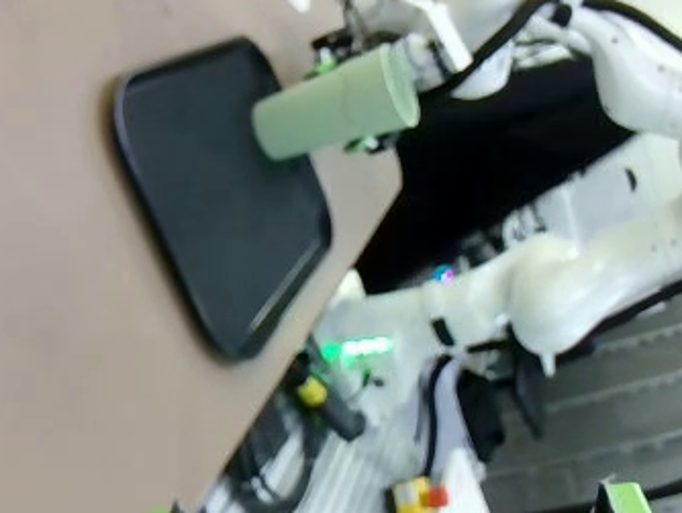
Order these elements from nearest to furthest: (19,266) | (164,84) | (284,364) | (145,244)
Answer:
(19,266), (145,244), (164,84), (284,364)

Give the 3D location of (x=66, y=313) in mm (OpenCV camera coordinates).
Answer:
(-180, 38, 465)

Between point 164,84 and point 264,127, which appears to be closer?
point 164,84

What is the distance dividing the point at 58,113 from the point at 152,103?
12.2 cm

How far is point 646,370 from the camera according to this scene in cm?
459.0

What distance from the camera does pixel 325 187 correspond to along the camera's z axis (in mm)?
939

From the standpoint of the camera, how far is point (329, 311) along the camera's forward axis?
47.75 inches

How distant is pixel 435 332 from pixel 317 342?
185 millimetres

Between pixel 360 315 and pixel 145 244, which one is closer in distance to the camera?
pixel 145 244

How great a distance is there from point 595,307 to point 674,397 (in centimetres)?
385.5

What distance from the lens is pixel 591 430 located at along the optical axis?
4388 millimetres

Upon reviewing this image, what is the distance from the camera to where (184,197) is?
2.050ft

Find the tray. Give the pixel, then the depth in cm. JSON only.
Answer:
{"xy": [213, 187], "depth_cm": 67.7}

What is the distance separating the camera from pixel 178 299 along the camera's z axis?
0.587 m

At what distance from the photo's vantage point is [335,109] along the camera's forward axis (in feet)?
2.475

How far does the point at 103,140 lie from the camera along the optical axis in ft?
1.783

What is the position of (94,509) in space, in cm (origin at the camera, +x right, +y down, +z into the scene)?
(-15.7, 16.2, 44.0)

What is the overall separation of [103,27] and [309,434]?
652 millimetres
